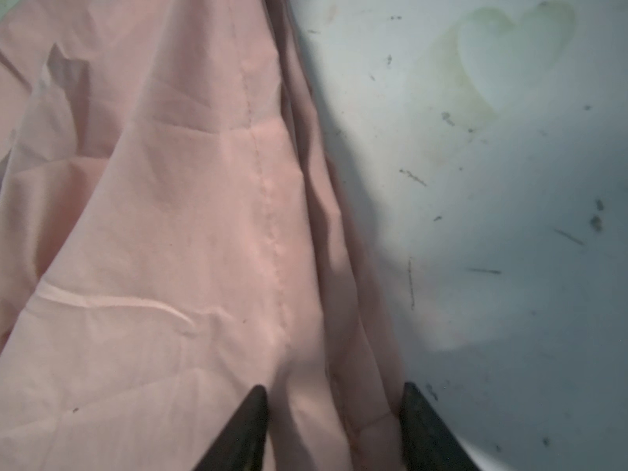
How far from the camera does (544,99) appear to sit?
8.4 centimetres

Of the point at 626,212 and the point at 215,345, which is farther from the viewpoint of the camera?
the point at 215,345

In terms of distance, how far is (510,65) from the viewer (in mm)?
88

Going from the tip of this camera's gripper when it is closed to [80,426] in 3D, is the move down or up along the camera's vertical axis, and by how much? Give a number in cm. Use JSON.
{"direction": "down", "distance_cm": 2.1}

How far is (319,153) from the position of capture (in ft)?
0.359

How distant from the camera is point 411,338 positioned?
97mm

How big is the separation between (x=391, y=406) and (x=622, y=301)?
77 millimetres

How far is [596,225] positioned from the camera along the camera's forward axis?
0.250 feet

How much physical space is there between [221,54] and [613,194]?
0.508 ft

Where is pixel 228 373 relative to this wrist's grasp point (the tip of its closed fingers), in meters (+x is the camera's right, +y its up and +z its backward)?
(-0.038, 0.002, -0.013)

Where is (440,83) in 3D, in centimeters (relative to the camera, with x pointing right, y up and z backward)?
(4.7, 5.3, -9.7)

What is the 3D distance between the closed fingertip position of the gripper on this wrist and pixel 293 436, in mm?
16

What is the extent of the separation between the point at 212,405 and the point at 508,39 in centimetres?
16.5

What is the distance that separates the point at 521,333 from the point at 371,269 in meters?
0.053

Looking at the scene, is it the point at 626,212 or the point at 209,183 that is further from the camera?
the point at 209,183

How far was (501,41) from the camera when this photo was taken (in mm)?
90

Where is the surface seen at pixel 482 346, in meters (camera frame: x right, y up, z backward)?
(0.058, -0.036, -0.087)

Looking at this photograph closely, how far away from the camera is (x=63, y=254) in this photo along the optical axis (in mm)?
121

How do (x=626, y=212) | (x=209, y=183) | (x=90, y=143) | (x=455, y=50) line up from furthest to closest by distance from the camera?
1. (x=90, y=143)
2. (x=209, y=183)
3. (x=455, y=50)
4. (x=626, y=212)

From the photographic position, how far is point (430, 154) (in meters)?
0.098

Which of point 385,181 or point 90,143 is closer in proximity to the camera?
point 385,181

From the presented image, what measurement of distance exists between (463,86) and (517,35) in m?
0.021

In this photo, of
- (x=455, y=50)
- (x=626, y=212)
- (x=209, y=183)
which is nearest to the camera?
(x=626, y=212)

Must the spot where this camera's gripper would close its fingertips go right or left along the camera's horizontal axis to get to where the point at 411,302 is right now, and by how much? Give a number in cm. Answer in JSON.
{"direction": "right", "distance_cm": 3.3}

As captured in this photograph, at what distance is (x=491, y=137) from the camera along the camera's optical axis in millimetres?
90

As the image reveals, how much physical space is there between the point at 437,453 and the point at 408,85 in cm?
11.2

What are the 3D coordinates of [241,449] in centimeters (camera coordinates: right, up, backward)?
(-1.8, -5.1, -6.7)
